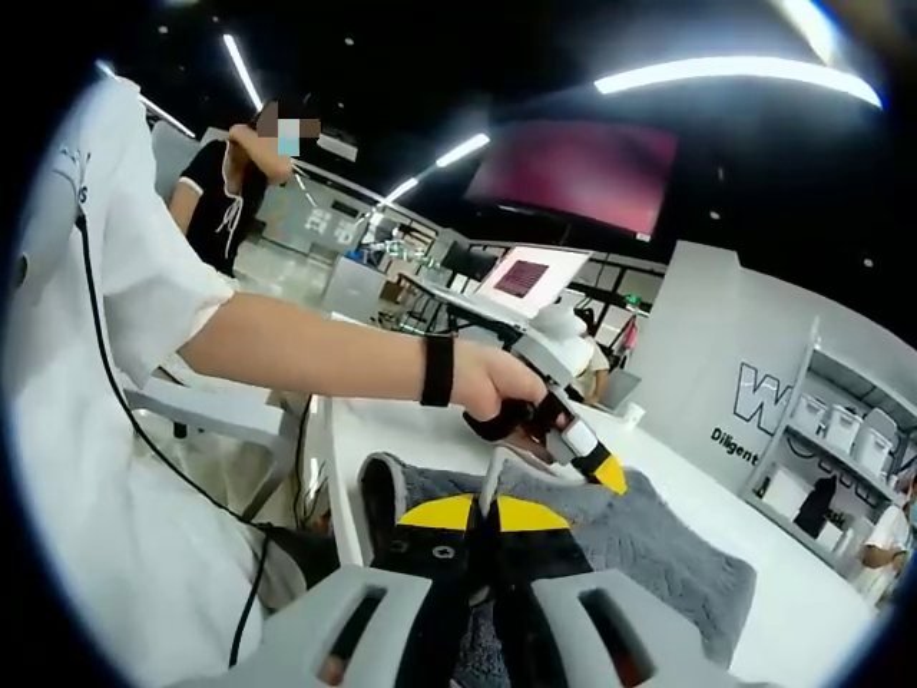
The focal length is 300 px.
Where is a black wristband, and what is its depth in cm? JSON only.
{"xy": [440, 347], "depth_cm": 23.6}
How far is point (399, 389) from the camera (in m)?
0.23
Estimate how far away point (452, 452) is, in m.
0.26
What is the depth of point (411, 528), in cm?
8.4
